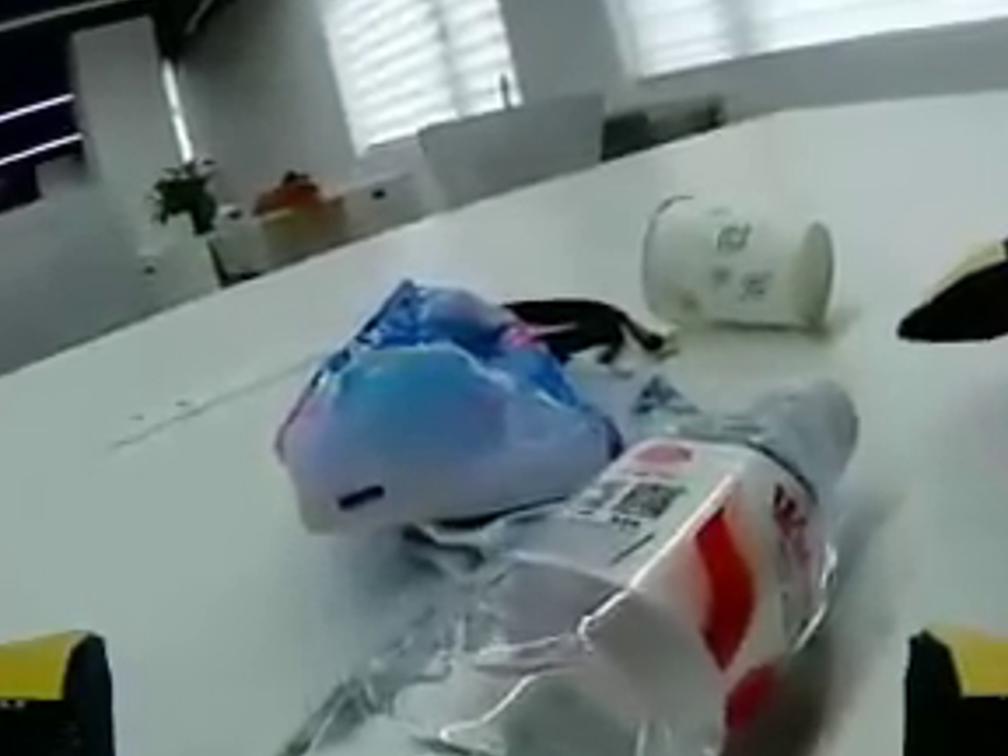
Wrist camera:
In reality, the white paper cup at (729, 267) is 0.058 m wide.
